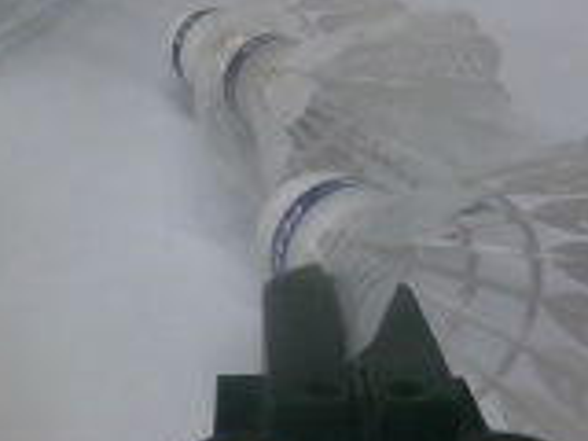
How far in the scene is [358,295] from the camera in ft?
0.36

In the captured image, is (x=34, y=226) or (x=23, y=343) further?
(x=34, y=226)

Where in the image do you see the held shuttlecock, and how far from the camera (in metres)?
[586,266], 0.119 metres

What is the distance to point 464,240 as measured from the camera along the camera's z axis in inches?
4.82

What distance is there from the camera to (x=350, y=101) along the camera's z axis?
182mm

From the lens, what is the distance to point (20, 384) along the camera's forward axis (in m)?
0.19

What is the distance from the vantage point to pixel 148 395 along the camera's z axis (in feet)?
0.59

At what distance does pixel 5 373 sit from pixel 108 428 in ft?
0.11

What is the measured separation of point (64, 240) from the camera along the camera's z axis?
0.716 ft

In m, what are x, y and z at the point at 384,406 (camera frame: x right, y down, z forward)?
(0.009, 0.018, 0.077)

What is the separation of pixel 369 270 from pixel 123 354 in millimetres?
90

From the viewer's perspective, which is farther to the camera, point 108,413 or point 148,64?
point 148,64

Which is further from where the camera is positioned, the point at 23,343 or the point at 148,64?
the point at 148,64

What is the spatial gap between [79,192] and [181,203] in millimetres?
33

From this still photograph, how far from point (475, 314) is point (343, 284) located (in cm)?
2.4

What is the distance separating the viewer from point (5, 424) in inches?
7.02

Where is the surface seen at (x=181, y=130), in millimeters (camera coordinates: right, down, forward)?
(-34, -27, 246)

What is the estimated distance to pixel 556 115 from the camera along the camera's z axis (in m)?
0.23
